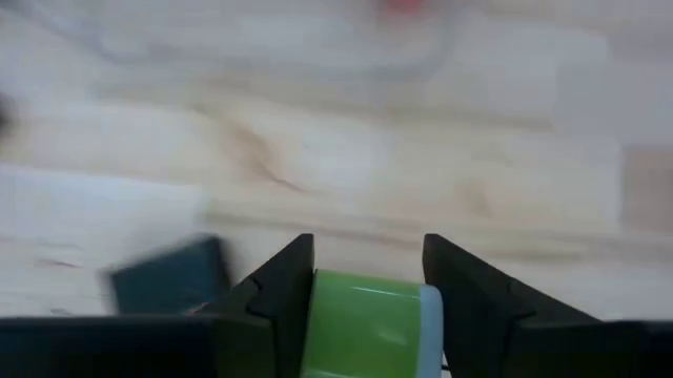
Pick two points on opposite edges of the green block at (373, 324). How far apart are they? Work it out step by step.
Actual size ≈ 3.0 cm
Edges: (308, 323), (441, 327)
Size in the image = √((441 − 308)² + (327 − 323)²) = 133 px
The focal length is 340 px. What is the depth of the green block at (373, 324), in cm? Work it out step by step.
Distance from the camera = focal length × actual size ÷ size in the image = 340 × 3.0 ÷ 133 = 7.7 cm
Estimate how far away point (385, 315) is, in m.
0.076
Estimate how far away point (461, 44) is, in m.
0.185
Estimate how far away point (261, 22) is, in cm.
20.3
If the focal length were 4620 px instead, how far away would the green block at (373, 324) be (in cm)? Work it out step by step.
Distance from the camera = focal length × actual size ÷ size in the image = 4620 × 3.0 ÷ 133 = 104.2 cm
